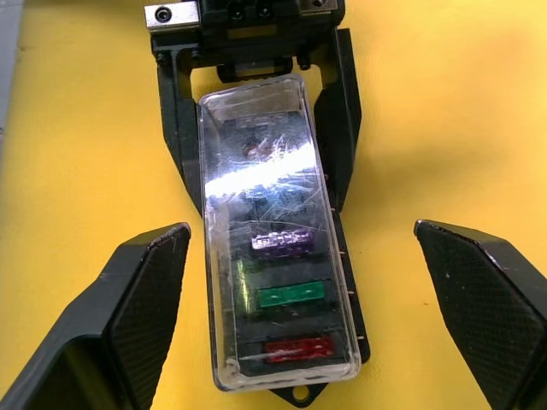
depth of the surface at <20, 120> relative to the surface at <238, 305>, how much more
Give it in cm. Number only.
6
Is the surface at <229, 102> at a shallower depth than the surface at <253, 289>? Reply YES or NO.
NO.
Give me the depth of the surface at <346, 354>. Give it in cm. Number only.
10
How far is the surface at <311, 321> from me, looking through this camera? Give it in cm. Number only.
11
Distance of the surface at <278, 243> from the lens? Give it in cm. Number only.
11
